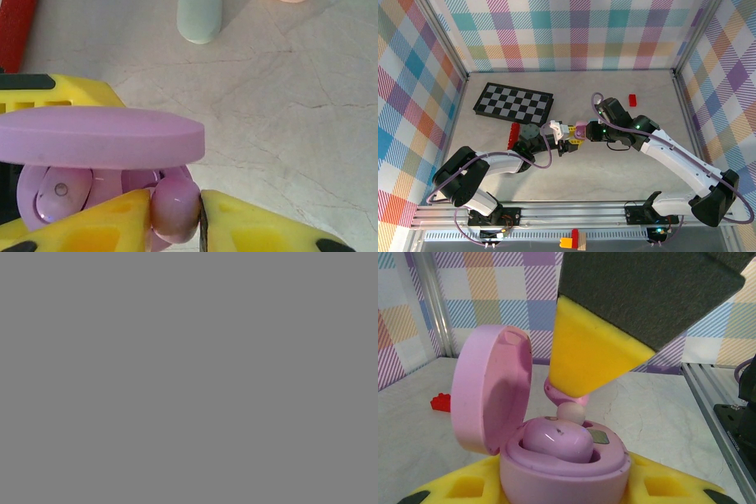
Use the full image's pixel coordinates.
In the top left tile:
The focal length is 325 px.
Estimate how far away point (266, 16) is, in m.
0.301
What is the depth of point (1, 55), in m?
0.391
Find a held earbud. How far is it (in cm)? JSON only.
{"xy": [174, 203], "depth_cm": 8.6}
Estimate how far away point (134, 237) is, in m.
0.065
